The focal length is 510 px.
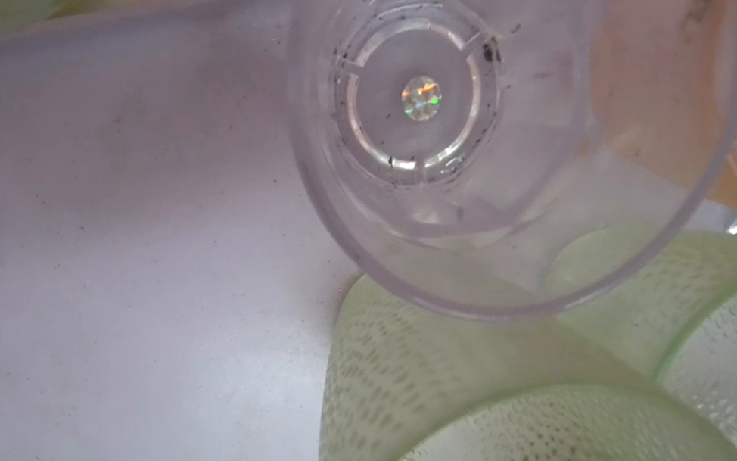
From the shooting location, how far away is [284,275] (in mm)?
184

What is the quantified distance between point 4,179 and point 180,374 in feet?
0.290

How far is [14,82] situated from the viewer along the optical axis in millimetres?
159

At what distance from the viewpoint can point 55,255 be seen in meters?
0.170

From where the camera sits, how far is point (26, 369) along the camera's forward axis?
0.176m

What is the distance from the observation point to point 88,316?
0.176 metres

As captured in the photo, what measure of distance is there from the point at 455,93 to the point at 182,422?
153 millimetres

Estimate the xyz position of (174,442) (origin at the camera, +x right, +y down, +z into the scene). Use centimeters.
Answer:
(-7.8, 7.9, 19.0)

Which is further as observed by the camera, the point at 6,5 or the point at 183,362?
the point at 183,362

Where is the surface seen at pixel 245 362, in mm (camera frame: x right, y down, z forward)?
(-48, 48, 188)

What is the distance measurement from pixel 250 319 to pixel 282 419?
0.042 m

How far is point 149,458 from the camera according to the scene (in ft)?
0.621

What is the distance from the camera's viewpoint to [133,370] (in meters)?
0.182

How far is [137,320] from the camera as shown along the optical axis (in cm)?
17.9

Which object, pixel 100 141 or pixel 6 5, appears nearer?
pixel 6 5

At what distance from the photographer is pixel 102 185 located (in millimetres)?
169

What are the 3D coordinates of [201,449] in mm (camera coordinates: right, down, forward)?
(-67, 82, 192)

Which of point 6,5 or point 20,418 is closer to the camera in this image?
point 6,5

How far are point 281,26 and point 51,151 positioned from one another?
0.087m

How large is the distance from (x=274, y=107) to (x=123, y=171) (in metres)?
0.056

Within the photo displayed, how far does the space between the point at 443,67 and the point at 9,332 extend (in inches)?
7.04
